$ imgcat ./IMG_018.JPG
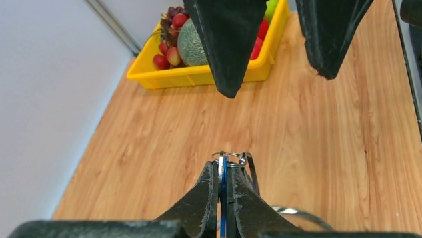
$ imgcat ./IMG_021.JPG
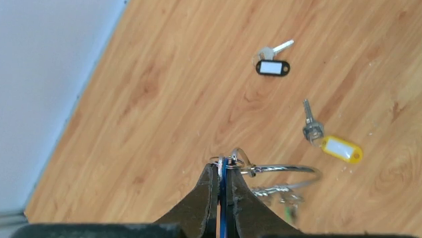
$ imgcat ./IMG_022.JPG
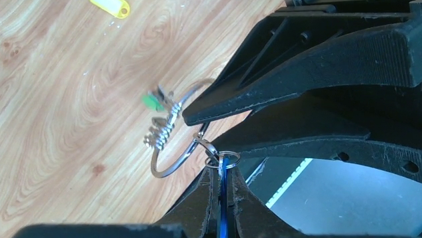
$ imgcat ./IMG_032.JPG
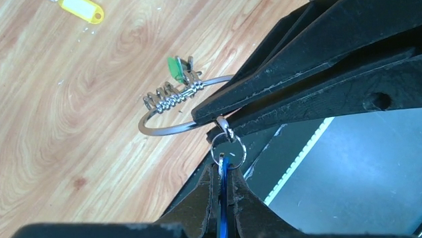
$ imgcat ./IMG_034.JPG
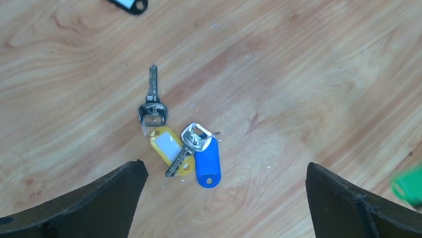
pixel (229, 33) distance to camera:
26.7cm.
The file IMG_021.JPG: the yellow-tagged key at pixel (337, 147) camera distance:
33.1cm.
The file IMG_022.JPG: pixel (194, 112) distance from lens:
16.1cm.
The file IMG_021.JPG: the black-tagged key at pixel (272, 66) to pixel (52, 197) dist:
54.5cm.
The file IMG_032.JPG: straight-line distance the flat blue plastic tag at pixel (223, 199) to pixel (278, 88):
5.2cm.
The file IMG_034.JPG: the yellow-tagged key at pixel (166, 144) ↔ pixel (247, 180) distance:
8.1cm.
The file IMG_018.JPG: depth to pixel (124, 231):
3.3cm.
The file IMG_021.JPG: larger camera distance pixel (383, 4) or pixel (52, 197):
Pixel (52, 197).
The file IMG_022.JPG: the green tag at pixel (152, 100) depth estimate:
38.1cm.
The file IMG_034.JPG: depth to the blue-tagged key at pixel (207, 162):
25.3cm.
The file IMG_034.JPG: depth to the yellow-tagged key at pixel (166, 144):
24.9cm.
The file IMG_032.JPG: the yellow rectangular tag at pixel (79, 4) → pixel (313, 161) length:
38.1cm.
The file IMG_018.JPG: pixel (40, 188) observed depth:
65.4cm.
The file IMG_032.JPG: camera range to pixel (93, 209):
37.7cm.
